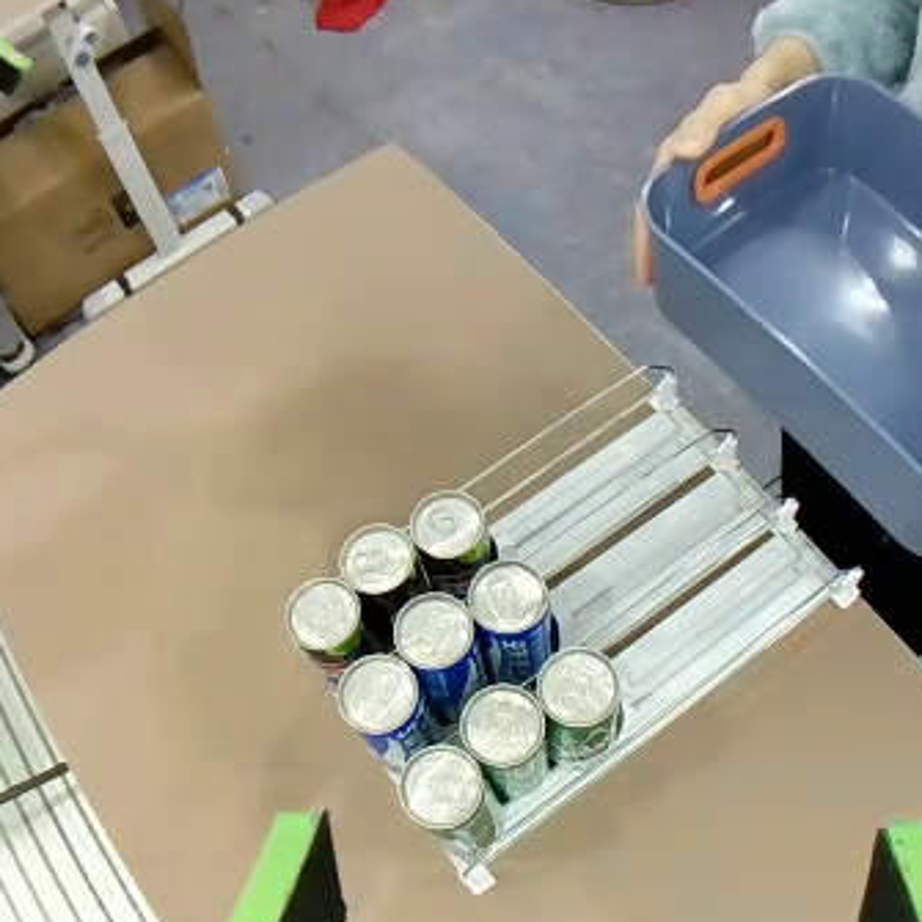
<question>Jaw opening for the blue can seen at (510, 598)? Answer in a sentence.</question>
<answer>The true width of the blue can seen at (510, 598) is 0.044 m.</answer>
<question>How far is the blue bin from where the picture was taken? Answer in a sentence.</question>
<answer>The distance between the lens and the blue bin is 0.621 m.</answer>
